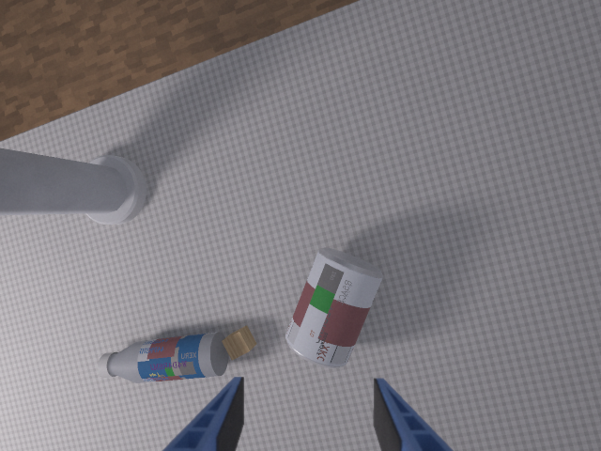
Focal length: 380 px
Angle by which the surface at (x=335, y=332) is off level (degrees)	20
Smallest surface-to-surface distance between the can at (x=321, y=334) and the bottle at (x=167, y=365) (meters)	0.09
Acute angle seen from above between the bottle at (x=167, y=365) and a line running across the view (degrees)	10
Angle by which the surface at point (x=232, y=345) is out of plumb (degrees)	90
